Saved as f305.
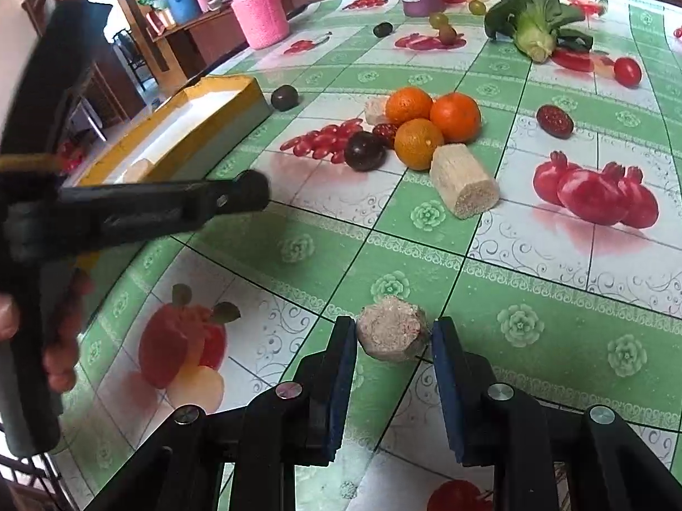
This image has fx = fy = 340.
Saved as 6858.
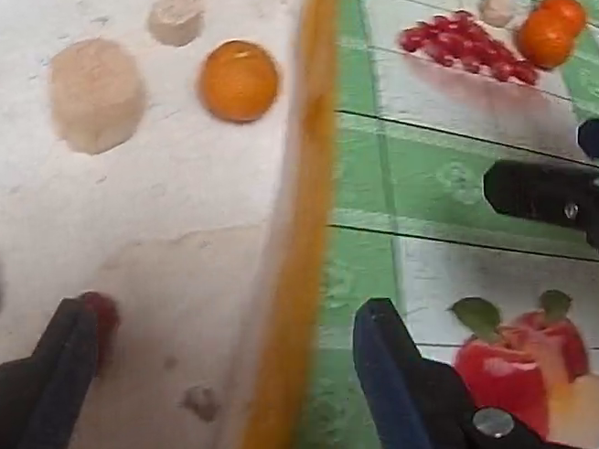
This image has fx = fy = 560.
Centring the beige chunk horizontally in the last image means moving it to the right.
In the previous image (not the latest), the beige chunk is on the right.
